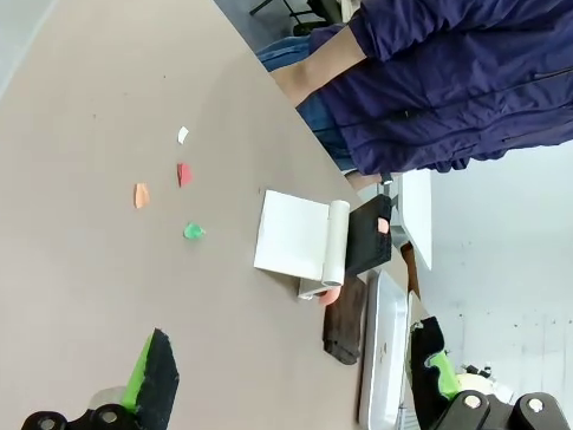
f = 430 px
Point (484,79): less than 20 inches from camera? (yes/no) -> no
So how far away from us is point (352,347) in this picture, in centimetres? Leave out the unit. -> 76
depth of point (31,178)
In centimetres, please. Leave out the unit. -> 25
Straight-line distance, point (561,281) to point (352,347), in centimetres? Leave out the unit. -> 334
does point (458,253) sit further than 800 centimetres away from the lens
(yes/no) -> no
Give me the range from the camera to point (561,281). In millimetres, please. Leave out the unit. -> 3176
